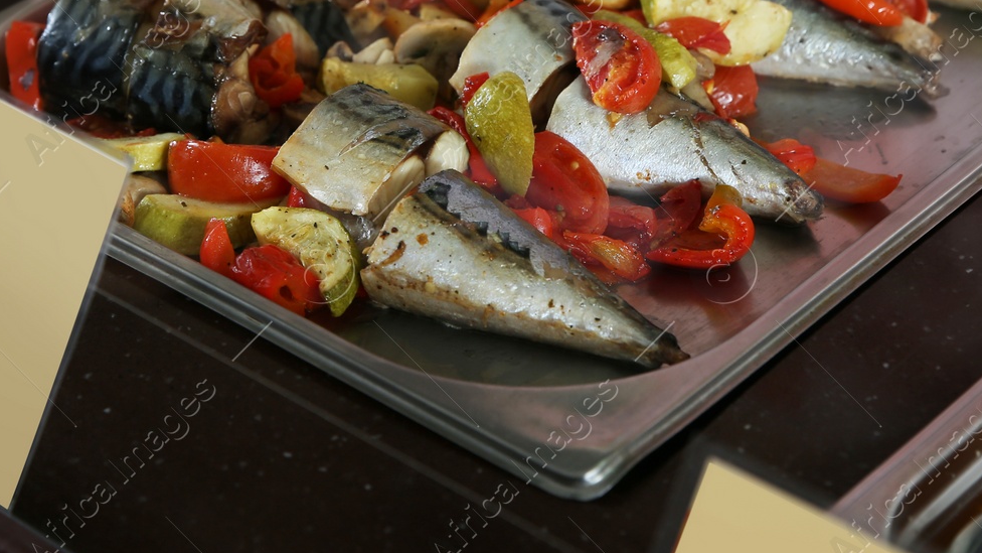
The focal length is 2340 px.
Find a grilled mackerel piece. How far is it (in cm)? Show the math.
Position in the image: (502, 277)
Edges: (382, 229), (685, 358)
Size in the image = sqrt((685 - 382)^2 + (358 - 229)^2) = 329 px
Actual size ≈ 11.5 cm
Distance = focal length * actual size / size in the image = 2340 * 11.5 / 329 = 81.8 cm
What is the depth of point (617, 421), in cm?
77.1
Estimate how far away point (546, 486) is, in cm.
76.2
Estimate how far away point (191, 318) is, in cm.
83.0
